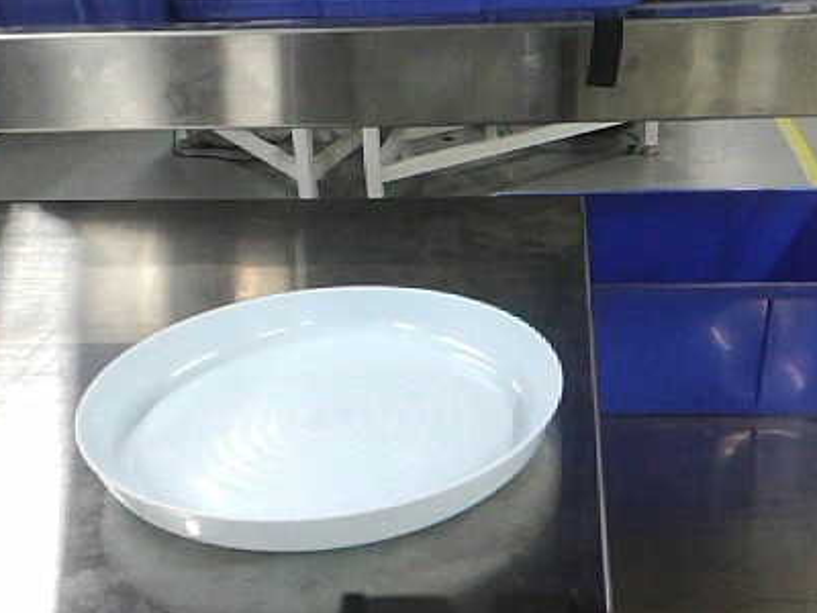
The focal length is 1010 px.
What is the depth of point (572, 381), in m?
0.427
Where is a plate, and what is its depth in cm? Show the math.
Location: (315, 419)
Endpoints: (79, 447), (560, 391)
Apparent span = √((560 - 79)² + (447 - 391)²) = 484 px
Physical span ≈ 17.7 cm
Depth = focal length · physical span / apparent span = 1010 · 17.7 / 484 = 36.9 cm
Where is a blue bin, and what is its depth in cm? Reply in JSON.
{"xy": [738, 301], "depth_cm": 99.3}
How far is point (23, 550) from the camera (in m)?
0.344
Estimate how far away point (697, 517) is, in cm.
94.9
